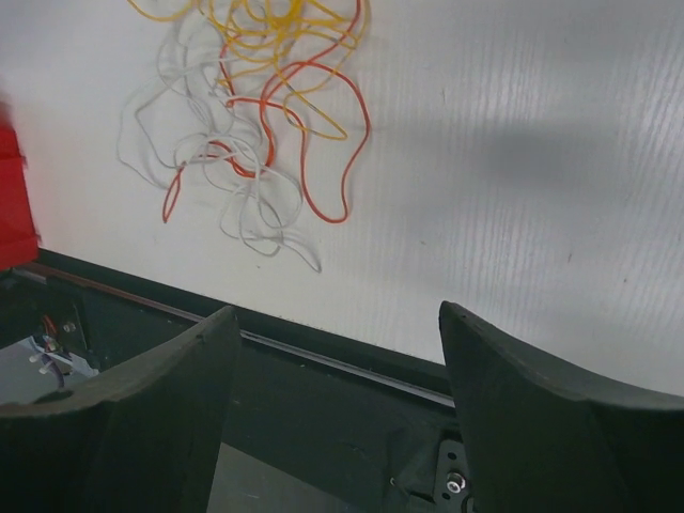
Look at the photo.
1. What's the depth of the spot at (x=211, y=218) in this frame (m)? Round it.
0.33 m
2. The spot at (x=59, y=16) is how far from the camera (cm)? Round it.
33 cm
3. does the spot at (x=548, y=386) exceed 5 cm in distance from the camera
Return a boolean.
True
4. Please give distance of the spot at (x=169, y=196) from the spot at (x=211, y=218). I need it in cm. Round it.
5 cm
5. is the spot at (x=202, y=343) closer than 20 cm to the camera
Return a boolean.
True
